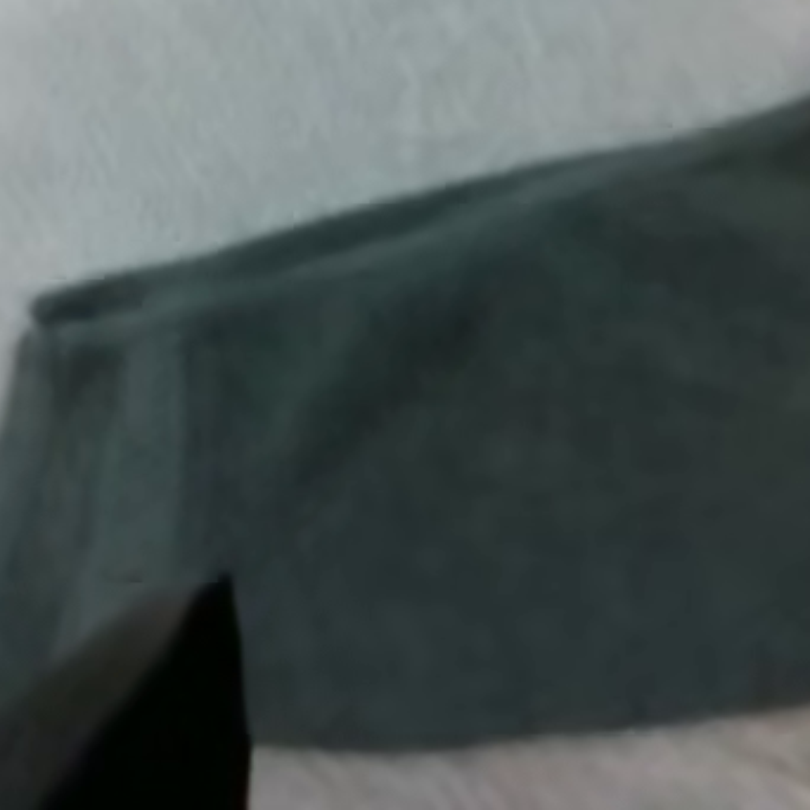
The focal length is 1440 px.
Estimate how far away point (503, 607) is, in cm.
35.7
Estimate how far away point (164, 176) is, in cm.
43.9
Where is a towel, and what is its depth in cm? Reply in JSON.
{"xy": [522, 432], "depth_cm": 36.6}
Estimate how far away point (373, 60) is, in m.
0.420
